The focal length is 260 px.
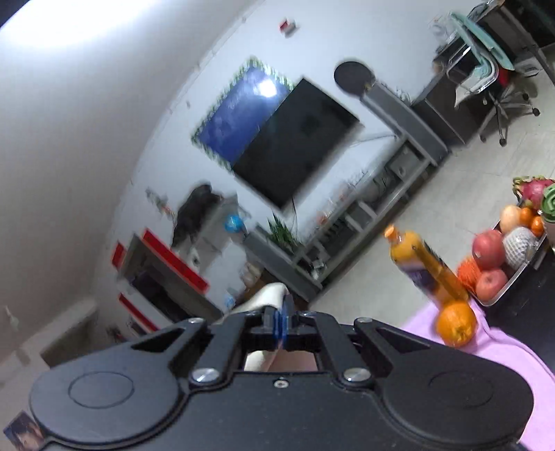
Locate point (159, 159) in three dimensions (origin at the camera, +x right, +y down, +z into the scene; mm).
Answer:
(-1488, -979, 2746)

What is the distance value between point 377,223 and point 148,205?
2.716 m

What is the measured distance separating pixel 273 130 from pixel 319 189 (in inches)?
29.80

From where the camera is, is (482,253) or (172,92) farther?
(172,92)

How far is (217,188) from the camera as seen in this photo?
2744 mm

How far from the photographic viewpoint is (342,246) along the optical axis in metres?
2.519

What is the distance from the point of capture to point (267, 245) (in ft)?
8.724

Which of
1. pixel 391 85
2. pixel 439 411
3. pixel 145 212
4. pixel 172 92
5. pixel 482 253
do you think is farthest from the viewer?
pixel 145 212

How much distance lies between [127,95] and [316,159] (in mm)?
2101

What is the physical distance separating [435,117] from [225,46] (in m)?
2.266

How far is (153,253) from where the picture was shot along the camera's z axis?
3238 millimetres

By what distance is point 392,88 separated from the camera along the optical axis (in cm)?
206.1

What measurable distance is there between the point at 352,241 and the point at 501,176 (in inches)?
59.59

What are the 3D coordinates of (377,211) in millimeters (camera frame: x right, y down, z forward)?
(896, -281, 2336)

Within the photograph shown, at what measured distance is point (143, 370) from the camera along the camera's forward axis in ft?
0.174

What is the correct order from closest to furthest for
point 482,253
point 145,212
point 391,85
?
point 482,253, point 391,85, point 145,212

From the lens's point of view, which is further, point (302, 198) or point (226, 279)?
point (226, 279)

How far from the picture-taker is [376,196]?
2.431 meters

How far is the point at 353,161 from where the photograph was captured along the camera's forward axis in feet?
7.932

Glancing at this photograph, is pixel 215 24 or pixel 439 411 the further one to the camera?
pixel 215 24

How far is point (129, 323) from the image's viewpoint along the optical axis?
370.3cm

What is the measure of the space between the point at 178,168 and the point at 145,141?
26.32 inches

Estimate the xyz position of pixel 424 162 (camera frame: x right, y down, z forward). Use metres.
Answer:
(1.329, -0.740, 2.105)
